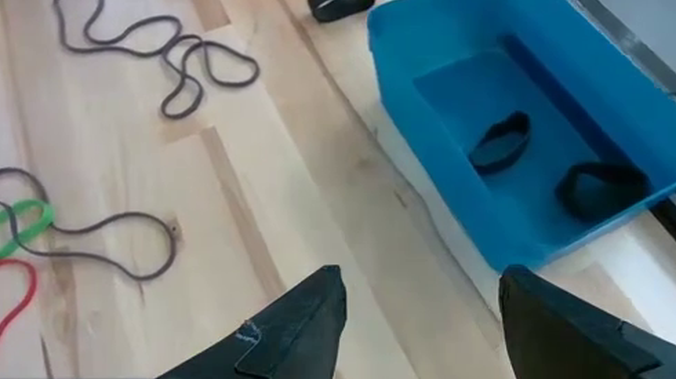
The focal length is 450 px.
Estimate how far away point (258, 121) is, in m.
0.318
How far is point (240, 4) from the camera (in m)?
0.375
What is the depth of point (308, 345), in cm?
7.4
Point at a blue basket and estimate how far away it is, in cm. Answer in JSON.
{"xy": [541, 119], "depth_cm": 31.8}
